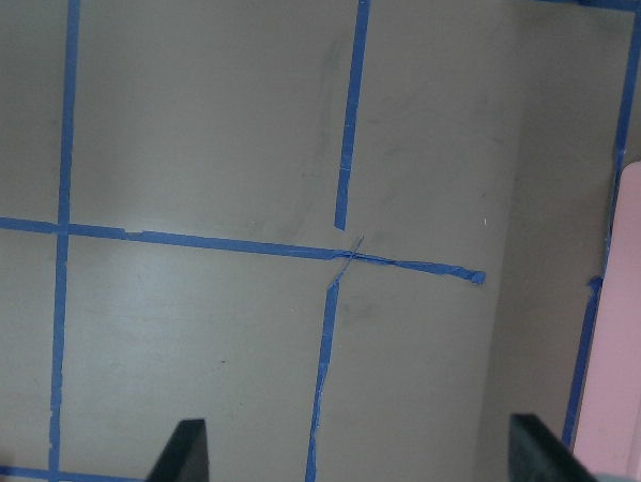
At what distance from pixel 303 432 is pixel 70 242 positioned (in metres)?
0.273

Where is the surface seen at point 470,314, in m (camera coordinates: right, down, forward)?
(0.136, 0.067, 0.451)

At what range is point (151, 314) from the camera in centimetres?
44.7

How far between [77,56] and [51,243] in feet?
0.534

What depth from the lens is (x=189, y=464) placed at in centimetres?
12.5

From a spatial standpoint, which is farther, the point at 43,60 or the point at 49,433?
the point at 49,433

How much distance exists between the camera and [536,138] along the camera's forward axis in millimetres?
432

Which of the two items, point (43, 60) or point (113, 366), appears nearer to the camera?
point (43, 60)

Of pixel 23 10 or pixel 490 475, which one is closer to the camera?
pixel 23 10

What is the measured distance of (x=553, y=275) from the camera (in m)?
0.447

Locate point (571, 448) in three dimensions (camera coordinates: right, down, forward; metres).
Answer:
(0.239, 0.197, 0.469)

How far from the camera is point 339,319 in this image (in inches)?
17.72

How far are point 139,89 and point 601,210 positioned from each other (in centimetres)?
41.5

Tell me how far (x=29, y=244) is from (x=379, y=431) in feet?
1.181

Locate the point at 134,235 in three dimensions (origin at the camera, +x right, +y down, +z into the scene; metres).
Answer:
(-0.165, -0.005, 0.438)

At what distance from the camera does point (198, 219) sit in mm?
437

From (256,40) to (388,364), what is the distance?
0.307 meters

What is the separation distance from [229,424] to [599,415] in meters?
0.329

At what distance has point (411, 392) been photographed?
1.507ft

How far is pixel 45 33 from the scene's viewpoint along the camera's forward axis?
41.6cm

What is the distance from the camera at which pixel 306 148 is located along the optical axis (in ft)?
1.414
